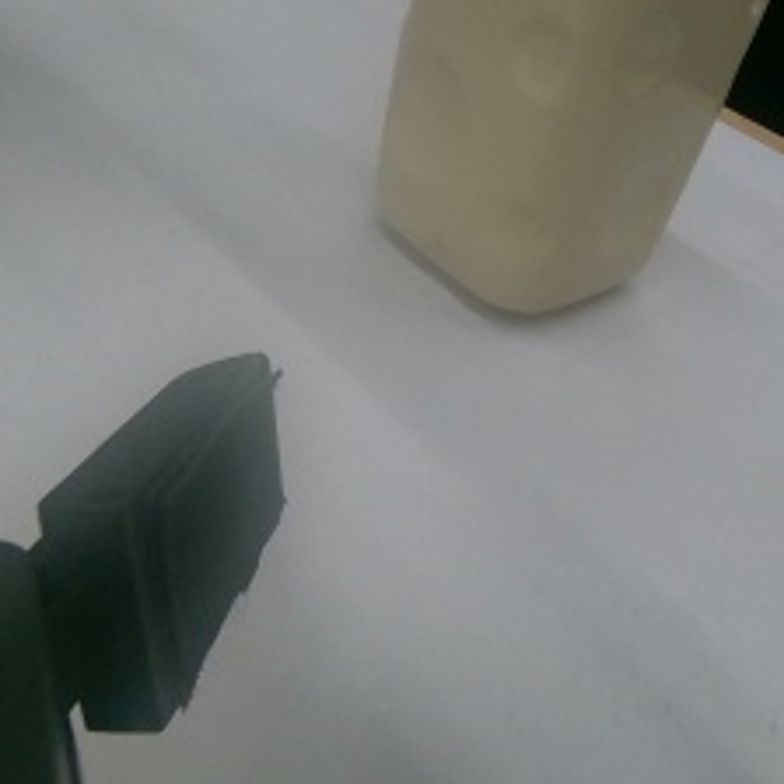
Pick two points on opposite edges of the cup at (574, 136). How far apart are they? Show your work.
Physical span ≈ 10.0 cm
Endpoints: (383, 136), (708, 136)
Span in pixels = 708 - 383 = 325 px
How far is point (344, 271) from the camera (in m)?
0.241
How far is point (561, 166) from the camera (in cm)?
20.2
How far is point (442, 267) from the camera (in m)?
0.256
